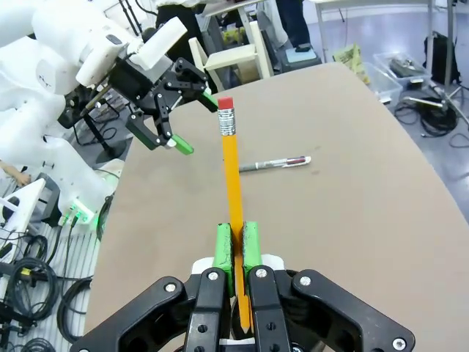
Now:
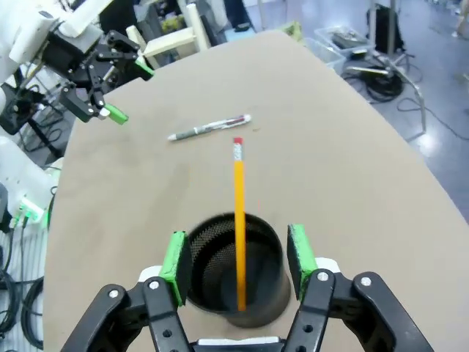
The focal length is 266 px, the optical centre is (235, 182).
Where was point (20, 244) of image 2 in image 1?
[66, 241]
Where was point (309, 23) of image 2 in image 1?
[368, 47]
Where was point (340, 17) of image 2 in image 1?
[398, 42]
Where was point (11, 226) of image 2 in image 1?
[60, 223]
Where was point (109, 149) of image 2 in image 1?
[169, 170]
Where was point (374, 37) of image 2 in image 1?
[431, 67]
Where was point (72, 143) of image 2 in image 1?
[132, 158]
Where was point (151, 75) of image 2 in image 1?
[217, 108]
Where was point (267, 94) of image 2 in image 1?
[328, 136]
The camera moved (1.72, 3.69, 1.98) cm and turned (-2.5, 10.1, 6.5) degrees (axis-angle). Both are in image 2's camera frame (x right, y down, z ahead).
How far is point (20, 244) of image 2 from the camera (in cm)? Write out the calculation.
Match in image 1: (66, 241)
Lens distortion: too large to triangulate
Depth ≈ 58.4 cm
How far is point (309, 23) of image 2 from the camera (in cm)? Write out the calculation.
Match in image 1: (368, 47)
Lens distortion: too large to triangulate
Depth ≈ 238.6 cm
